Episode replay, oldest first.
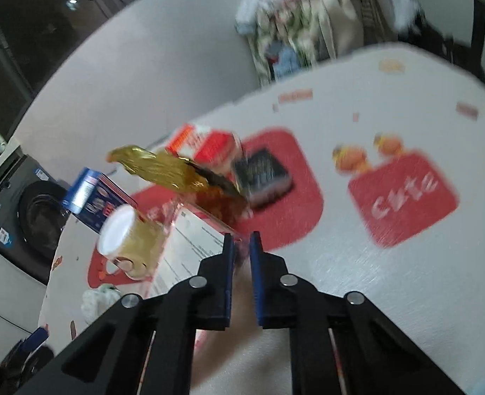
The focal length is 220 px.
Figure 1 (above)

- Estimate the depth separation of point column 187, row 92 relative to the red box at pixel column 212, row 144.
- 0.696 m
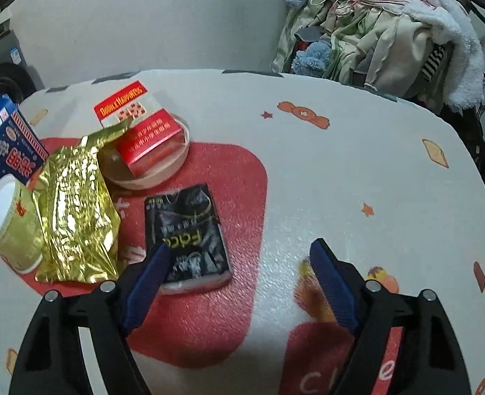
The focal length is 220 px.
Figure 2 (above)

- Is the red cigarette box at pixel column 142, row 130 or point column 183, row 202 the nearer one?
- point column 183, row 202
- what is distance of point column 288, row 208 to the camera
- 0.156 m
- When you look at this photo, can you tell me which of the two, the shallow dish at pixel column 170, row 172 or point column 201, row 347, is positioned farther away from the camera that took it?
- the shallow dish at pixel column 170, row 172
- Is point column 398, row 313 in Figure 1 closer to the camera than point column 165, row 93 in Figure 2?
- yes
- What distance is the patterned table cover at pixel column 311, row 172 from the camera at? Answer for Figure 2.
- 0.174 m
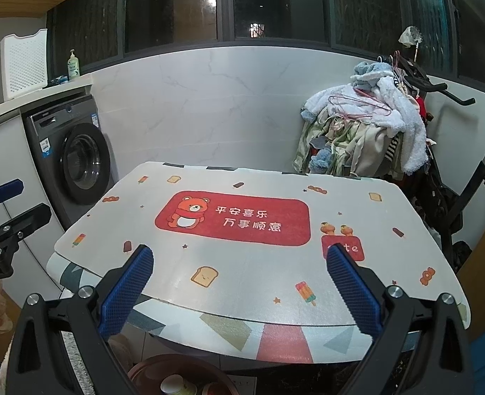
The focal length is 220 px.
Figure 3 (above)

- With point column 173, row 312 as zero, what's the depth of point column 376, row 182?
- 0.330 m
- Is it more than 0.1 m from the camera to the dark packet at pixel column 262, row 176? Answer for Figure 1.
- yes
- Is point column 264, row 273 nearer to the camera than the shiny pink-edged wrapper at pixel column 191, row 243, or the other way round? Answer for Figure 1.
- point column 264, row 273
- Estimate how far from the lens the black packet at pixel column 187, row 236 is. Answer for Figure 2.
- 0.125 m
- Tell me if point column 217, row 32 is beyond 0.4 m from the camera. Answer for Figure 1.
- yes
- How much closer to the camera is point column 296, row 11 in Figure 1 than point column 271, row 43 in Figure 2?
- 0.271 m
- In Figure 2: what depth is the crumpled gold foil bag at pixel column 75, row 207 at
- 0.117 m
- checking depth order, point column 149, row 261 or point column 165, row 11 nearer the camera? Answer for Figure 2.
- point column 149, row 261
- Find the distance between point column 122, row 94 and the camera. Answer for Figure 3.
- 1.115 m
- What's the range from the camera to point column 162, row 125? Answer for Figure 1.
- 1.044 m
